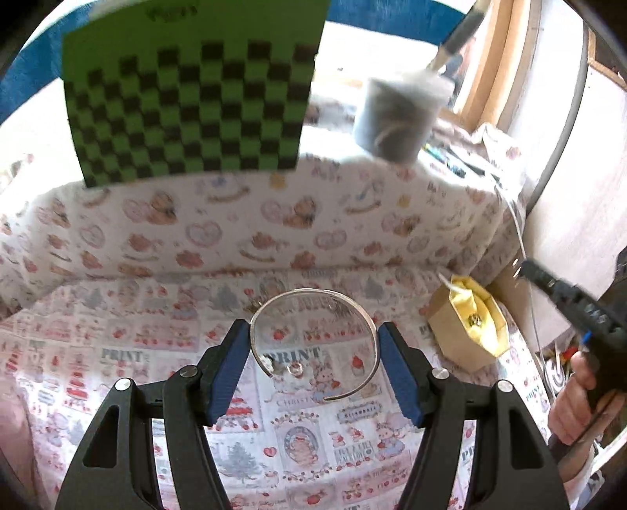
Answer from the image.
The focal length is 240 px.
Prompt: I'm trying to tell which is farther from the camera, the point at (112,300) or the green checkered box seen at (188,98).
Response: Comparing the green checkered box seen at (188,98) and the point at (112,300), the more distant object is the point at (112,300).

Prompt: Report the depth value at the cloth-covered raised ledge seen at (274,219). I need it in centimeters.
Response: Along the camera's viewing axis, the cloth-covered raised ledge seen at (274,219) is 22.2 centimeters out.

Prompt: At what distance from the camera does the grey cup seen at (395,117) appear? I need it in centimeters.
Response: In camera coordinates, the grey cup seen at (395,117) has a depth of 18.4 centimeters.

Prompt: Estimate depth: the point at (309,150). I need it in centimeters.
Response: The point at (309,150) sits 19.0 centimeters from the camera.

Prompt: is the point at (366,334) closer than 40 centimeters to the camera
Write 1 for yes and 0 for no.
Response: 1

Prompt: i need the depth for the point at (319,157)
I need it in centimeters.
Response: The z-distance from the camera to the point at (319,157) is 18.8 centimeters.

